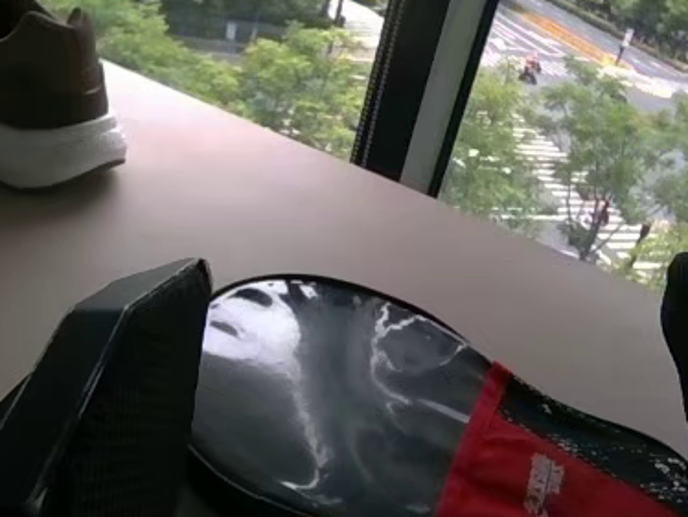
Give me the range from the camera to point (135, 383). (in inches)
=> approx. 2.9 inches
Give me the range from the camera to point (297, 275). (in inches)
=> approx. 16.2 inches
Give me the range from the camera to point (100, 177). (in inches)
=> approx. 19.4 inches
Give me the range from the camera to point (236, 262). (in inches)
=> approx. 17.6 inches
